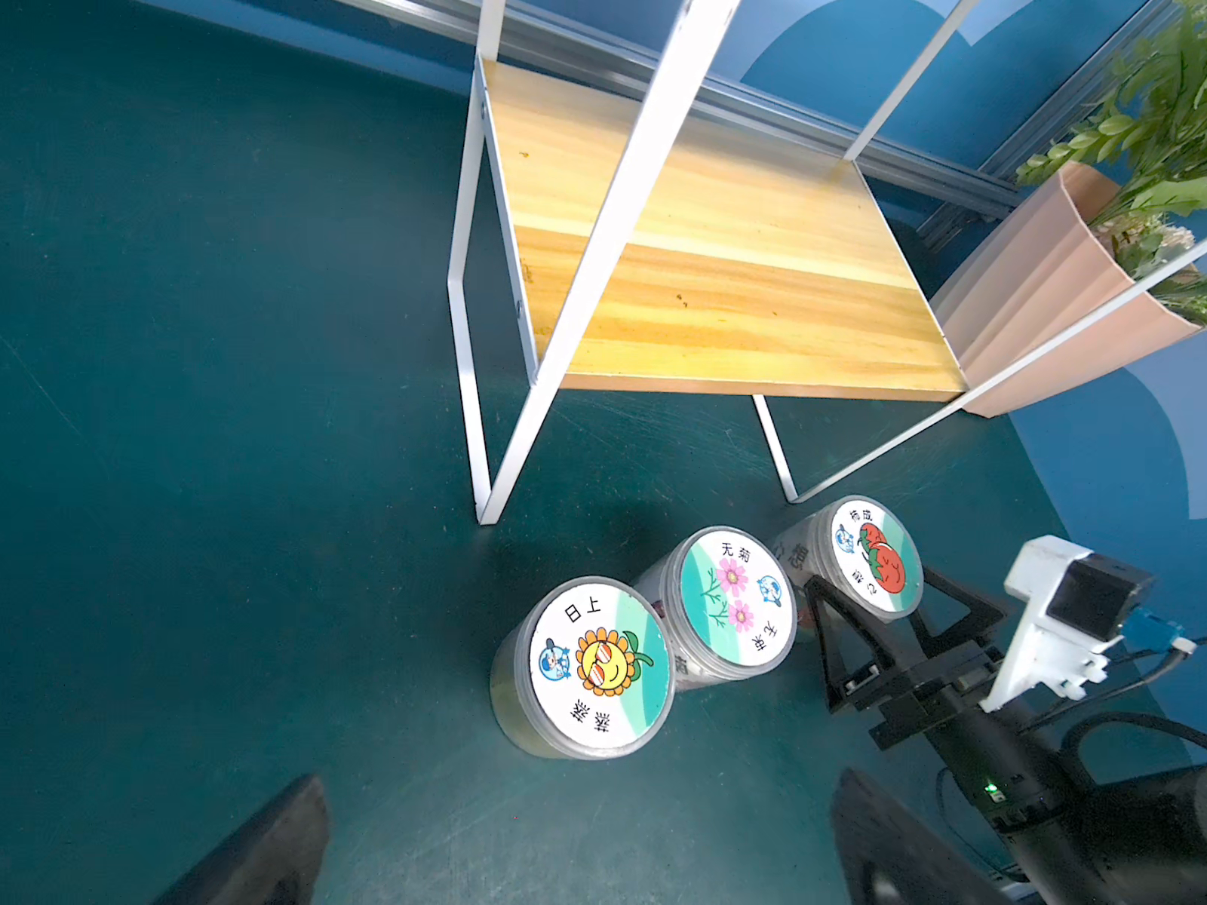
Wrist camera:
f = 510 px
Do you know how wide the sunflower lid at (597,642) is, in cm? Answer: 7.1 cm
